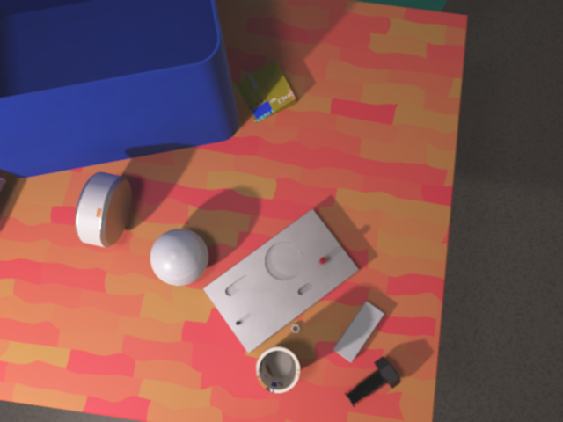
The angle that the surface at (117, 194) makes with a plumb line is 1 degree.
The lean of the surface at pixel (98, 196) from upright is 79 degrees.
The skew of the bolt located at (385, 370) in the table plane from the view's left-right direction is 34 degrees.
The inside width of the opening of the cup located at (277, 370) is 4.1 cm.
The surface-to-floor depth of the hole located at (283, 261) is 0.6 cm.
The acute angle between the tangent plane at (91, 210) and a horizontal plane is 11 degrees.
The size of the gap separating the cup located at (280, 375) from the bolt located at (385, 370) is 6.2 cm.
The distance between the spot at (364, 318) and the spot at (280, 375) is 12.0 cm.
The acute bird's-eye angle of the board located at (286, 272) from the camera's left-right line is 36 degrees.
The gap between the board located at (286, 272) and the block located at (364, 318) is 3.5 cm.
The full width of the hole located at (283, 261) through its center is 4.6 cm.
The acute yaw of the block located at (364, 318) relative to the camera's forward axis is 36 degrees.
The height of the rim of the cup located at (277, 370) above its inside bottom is 6.9 cm.
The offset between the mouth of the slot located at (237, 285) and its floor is 0.8 cm.
